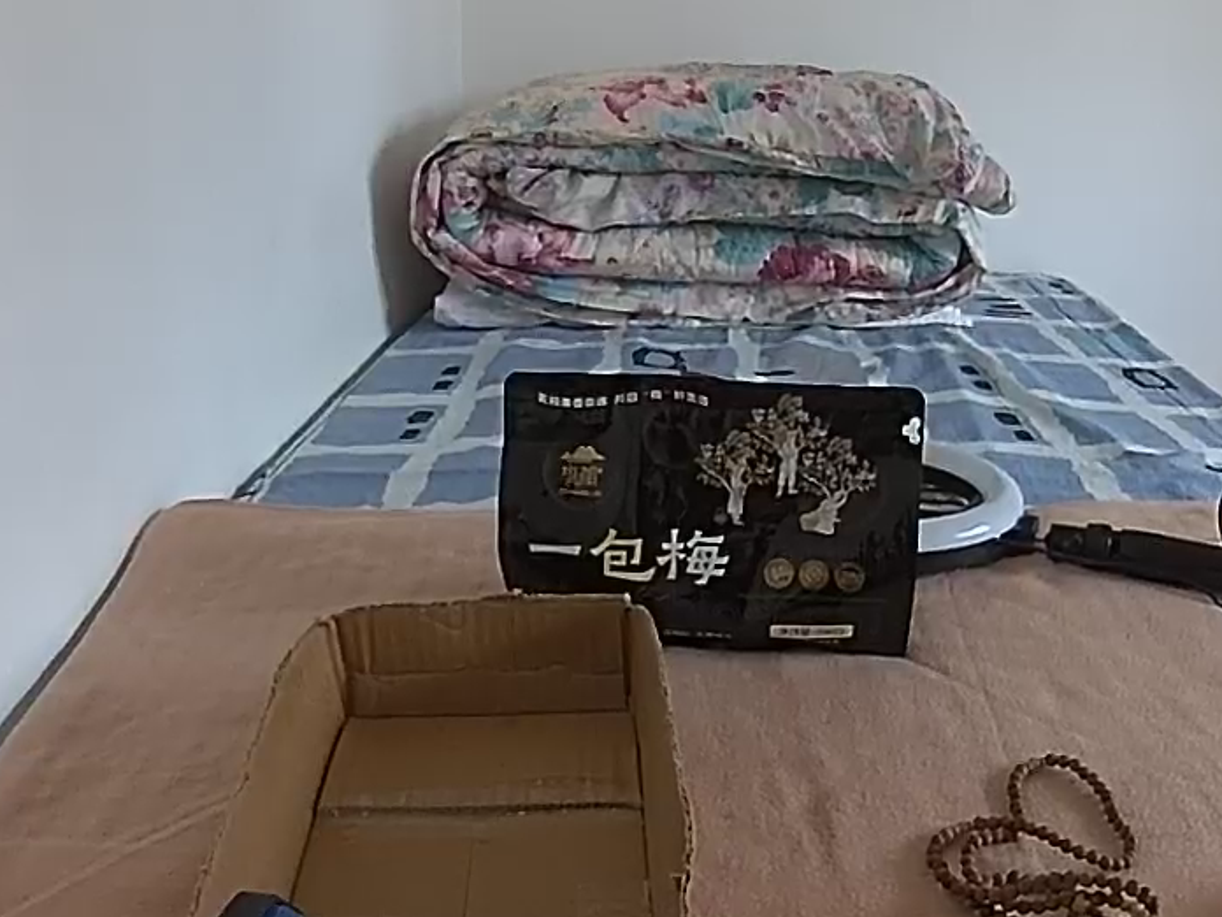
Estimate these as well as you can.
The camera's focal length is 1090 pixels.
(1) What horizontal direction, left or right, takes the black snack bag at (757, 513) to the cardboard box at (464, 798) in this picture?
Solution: Left
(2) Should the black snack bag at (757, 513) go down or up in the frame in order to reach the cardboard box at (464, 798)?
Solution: Down
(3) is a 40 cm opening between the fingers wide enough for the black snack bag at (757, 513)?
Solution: Yes
